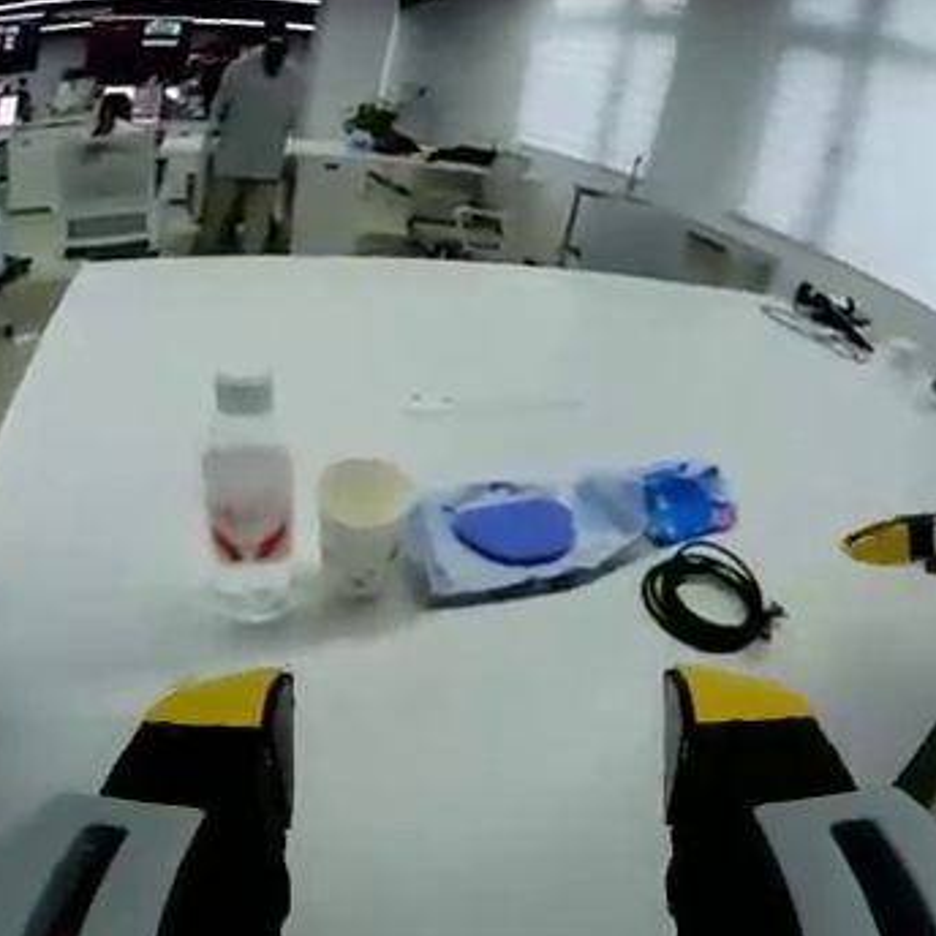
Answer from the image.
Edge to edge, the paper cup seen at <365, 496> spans 2.0 in.
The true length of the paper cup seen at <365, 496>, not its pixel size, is 3.8 in.
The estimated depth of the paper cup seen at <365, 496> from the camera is 15.1 in.
